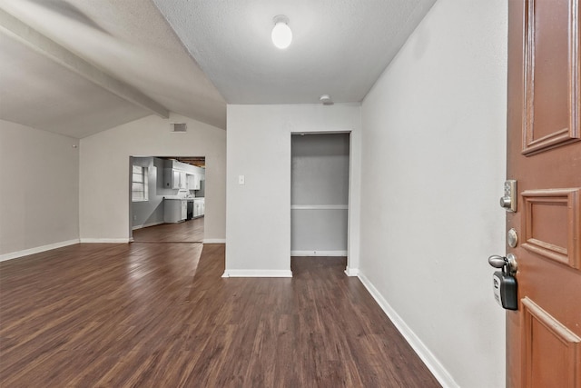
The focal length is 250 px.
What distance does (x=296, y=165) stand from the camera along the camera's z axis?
442 cm

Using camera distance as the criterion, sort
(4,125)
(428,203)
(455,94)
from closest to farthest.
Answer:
(455,94) < (428,203) < (4,125)

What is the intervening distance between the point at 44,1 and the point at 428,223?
3.49m

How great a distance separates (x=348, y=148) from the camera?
434 cm

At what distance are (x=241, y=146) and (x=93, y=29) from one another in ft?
5.83

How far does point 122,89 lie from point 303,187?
3212 mm

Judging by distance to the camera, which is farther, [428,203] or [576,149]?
[428,203]

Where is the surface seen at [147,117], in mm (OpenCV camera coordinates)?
(-3134, -1672, 5535)

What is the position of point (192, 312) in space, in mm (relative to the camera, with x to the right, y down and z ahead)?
(-883, 1068, 2285)

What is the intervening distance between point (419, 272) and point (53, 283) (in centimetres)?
392

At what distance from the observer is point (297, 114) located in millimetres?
3238

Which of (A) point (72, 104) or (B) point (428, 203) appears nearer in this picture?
(B) point (428, 203)

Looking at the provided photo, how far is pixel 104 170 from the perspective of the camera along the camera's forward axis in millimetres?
5512

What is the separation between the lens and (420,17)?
63.9 inches

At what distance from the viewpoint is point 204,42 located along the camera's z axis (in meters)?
1.93

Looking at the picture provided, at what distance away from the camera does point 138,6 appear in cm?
192

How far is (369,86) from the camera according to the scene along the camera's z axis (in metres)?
2.71

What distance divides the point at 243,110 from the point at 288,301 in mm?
2336

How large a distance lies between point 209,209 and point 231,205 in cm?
254

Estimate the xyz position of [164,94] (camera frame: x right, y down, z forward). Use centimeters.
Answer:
(-205, -161, 411)

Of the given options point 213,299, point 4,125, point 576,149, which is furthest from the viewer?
point 4,125

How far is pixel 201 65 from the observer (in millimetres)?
2291
